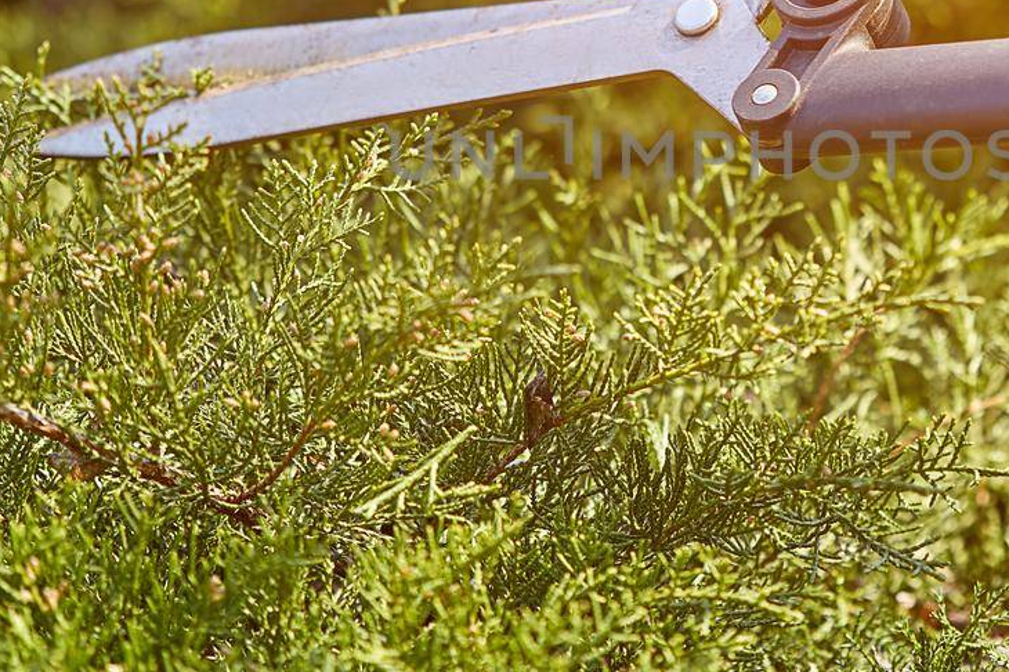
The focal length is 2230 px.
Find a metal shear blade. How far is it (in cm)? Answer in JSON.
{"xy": [437, 57], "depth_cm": 73.9}
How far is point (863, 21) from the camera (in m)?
0.707
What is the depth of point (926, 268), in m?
0.786
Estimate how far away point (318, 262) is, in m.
0.728
